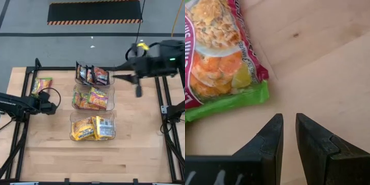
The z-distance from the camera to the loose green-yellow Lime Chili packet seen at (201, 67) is 13.1cm.
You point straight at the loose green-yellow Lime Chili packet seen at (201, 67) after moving 6.7cm left and 3.1cm up.
